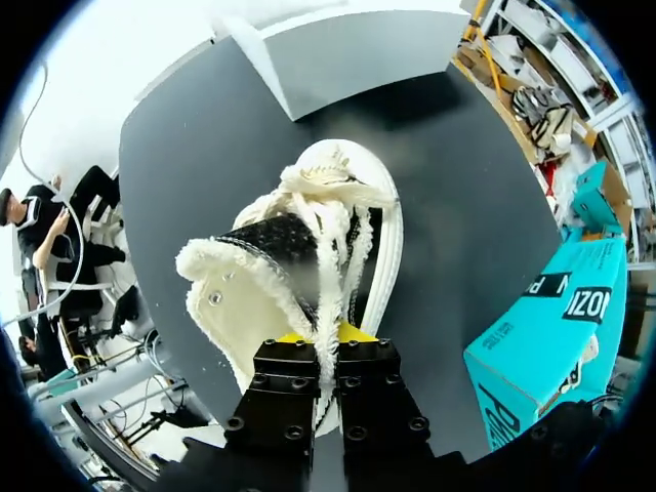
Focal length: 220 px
The range from the camera to the point at [491, 251] is 0.229 m.
Comparing how far the point at [428, 317] and the point at [189, 149] are from the camera, the nearer is the point at [428, 317].
From the look of it, the point at [491, 269] is 0.227 m from the camera.
